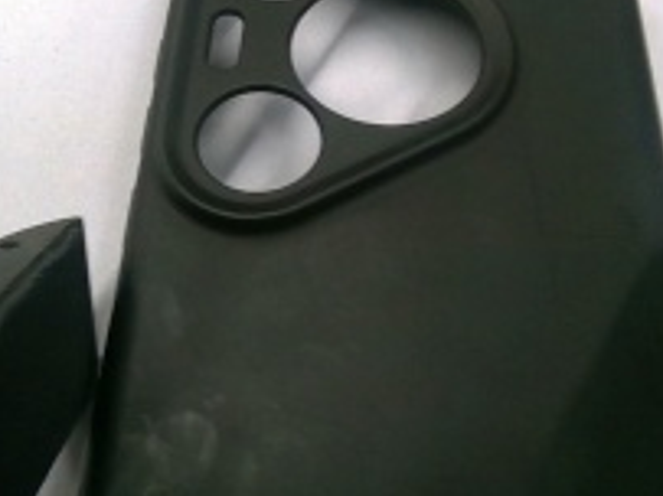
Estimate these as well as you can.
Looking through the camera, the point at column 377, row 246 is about 9 centimeters away.
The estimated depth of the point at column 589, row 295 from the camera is 9 centimeters.
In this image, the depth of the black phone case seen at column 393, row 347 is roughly 9 centimeters.
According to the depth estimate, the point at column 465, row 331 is 9 centimeters from the camera.
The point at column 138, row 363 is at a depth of 9 centimeters.
